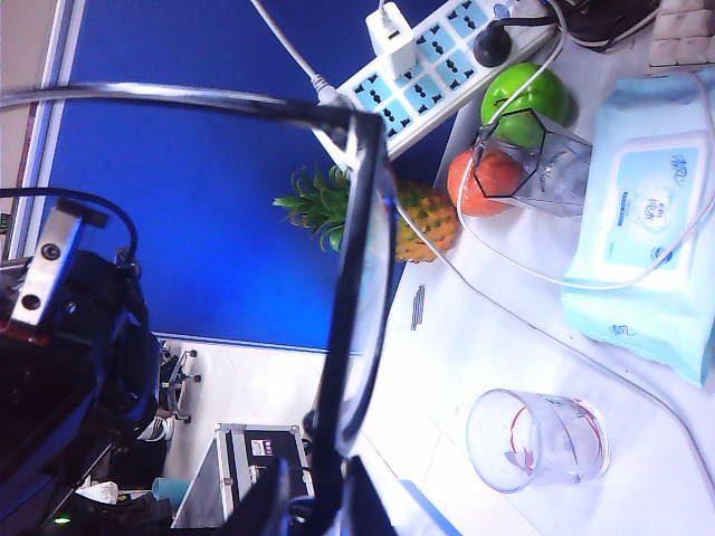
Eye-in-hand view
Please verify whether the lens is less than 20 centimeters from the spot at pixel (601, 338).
No.
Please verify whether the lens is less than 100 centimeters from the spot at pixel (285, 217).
Yes.
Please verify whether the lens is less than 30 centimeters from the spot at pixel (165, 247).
No.
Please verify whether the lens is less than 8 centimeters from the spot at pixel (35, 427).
No.
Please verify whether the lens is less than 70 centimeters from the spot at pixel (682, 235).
Yes.
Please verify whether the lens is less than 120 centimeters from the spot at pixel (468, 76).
Yes.
